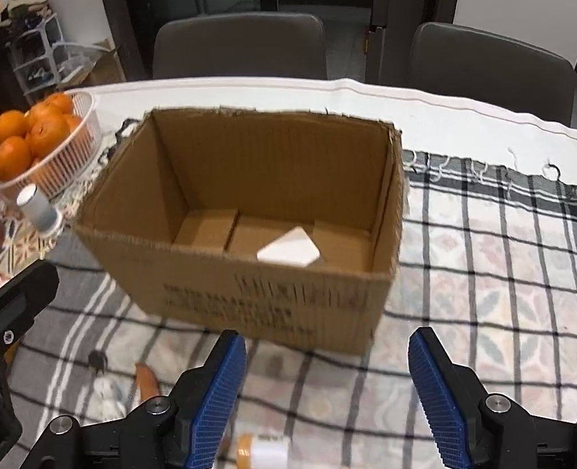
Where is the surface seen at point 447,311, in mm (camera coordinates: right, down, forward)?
(159, 77, 321)

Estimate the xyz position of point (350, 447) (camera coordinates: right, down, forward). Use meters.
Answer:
(0.048, 0.181, 0.256)

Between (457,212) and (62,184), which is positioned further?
(62,184)

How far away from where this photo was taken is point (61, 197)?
478 millimetres

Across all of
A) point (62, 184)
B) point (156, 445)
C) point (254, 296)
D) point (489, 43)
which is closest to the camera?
point (156, 445)

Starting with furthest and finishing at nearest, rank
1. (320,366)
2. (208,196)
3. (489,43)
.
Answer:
(489,43)
(208,196)
(320,366)

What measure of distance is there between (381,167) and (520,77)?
0.501 metres

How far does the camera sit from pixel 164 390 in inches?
11.72

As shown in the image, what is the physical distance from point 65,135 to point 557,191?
0.743 metres

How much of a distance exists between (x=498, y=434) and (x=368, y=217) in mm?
314

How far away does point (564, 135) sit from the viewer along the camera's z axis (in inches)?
19.33

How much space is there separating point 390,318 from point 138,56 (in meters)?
1.862

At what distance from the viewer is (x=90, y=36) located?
1403 mm

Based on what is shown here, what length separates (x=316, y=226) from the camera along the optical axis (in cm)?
38.2

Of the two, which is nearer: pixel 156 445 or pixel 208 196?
pixel 156 445

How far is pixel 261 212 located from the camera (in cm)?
39.3

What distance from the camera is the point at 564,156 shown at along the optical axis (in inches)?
17.90

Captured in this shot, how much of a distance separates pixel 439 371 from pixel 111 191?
0.279m

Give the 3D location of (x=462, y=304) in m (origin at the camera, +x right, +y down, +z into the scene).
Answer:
(0.177, 0.071, 0.324)

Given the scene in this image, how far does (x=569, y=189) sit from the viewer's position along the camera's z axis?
1.340 ft

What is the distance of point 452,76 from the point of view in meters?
0.571

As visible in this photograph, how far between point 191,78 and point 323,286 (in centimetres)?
61.4

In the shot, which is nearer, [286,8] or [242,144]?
[242,144]
